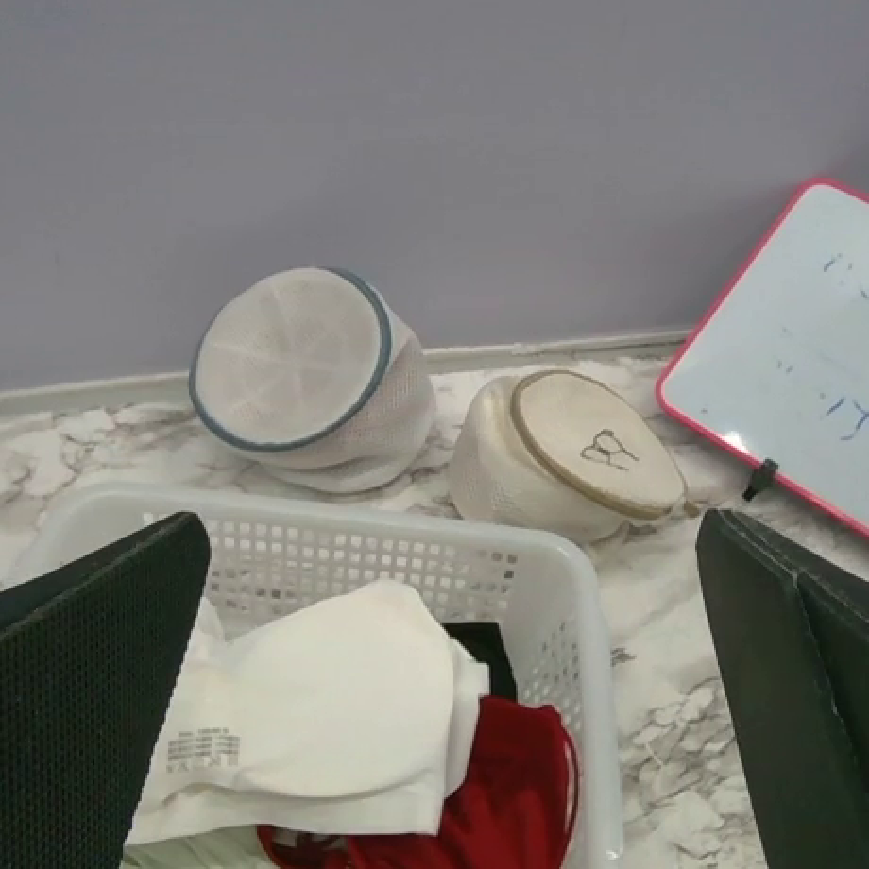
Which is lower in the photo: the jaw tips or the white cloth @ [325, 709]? The white cloth @ [325, 709].
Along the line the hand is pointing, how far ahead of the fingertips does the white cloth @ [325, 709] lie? 3.5 inches.
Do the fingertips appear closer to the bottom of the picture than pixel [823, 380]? Yes.
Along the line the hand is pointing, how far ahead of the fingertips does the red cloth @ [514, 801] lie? 2.0 inches.
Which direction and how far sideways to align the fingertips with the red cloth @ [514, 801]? Right 0.8 inches.
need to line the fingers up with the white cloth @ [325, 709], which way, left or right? Left.
